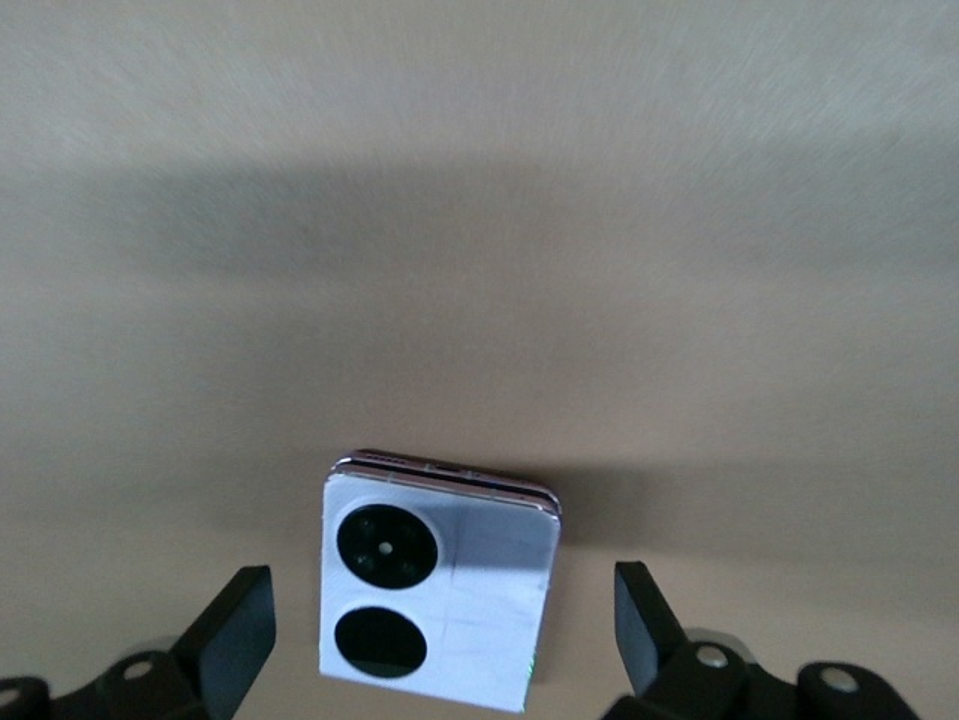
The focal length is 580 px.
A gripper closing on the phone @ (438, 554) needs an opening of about 71 mm.
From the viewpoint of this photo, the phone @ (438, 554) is 178 mm away.
